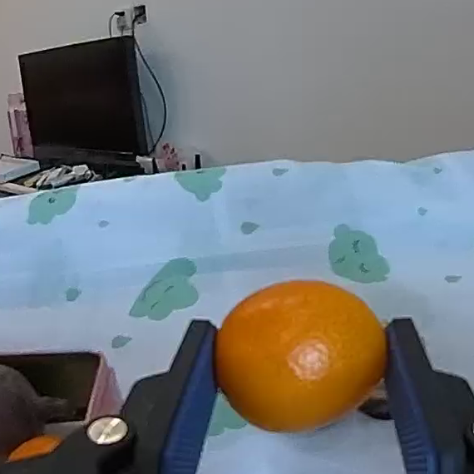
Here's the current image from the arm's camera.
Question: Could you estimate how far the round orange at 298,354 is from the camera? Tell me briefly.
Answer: The round orange at 298,354 appears at a camera distance of 10.1 cm.

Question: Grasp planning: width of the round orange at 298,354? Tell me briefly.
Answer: The span of the round orange at 298,354 from edge to edge is 3.7 cm.

